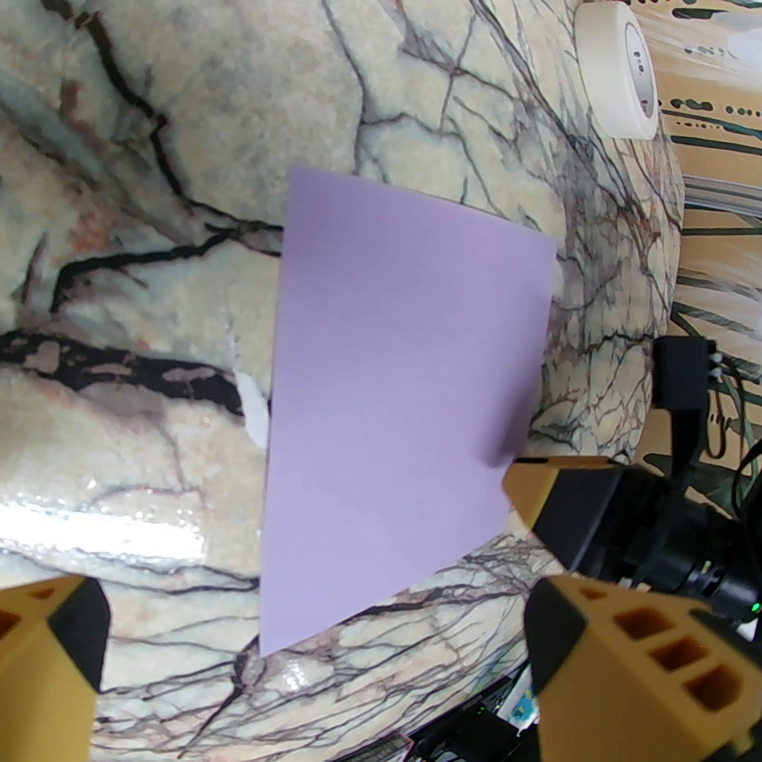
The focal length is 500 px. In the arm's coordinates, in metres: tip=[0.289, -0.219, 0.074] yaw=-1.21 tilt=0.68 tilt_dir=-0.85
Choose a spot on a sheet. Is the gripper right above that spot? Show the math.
Sheet: at (399, 402)
Going straight down, the gripper lands at: (157, 475)
Gap right in the image ≈ 0.104 m
Gap up in the image ≈ 0.003 m
Image right, in the arm's axes = (cos(yaw), sin(yaw)) = (cos(-1.21), sin(-1.21)) = (0.353, -0.936)
Image up, in the arm's axes = (-sin(yaw), cos(yaw)) = (0.936, 0.353)
Move = gap right · image right + gap up · image up = 0.104 · (0.353, -0.936) + 0.003 · (0.936, 0.353) = (0.040, -0.096) m
Goal = tip + move = (0.289, -0.219) + (0.040, -0.096) = (0.329, -0.315) m
Length of the move = √(0.040² + (-0.096)²) = 0.104 m
Lined up (within 0.02 m)? 0.104 ≥ 0.02, so no
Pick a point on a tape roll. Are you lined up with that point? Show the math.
Tape roll: at (619, 66)
Going straight down, the gripper lands at: (157, 475)
Gap right in the image ≈ 0.288 m
Gap up in the image ≈ 0.209 m
Image right, in the arm's axes = (cos(yaw), sin(yaw)) = (cos(-1.21), sin(-1.21)) = (0.353, -0.936)
Image up, in the arm's axes = (-sin(yaw), cos(yaw)) = (0.936, 0.353)
Move = gap right · image right + gap up · image up = 0.288 · (0.353, -0.936) + 0.209 · (0.936, 0.353) = (0.297, -0.196) m
Goal = tip + move = (0.289, -0.219) + (0.297, -0.196) = (0.586, -0.415) m
Length of the move = √(0.297² + (-0.196)²) = 0.356 m
Lined up (within 0.02 m)? 0.356 ≥ 0.02, so no
